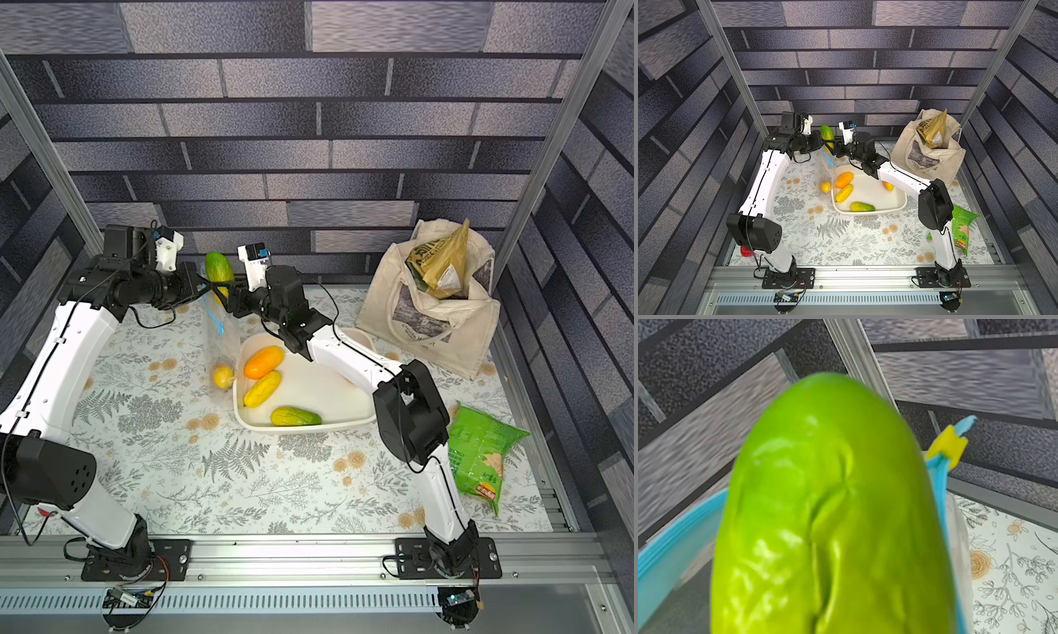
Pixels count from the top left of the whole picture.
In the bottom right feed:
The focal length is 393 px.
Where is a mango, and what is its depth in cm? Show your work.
Pixel: (834, 585)
Opposite edges: (711, 586), (953, 586)
Span in the image = 953 − 711 = 242 px
Real span ≈ 4.5 cm
Depth = focal length × real span / span in the image = 393 × 4.5 / 242 = 7.3 cm
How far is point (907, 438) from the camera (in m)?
0.081
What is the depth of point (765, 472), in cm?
7.4
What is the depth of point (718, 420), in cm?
52.5
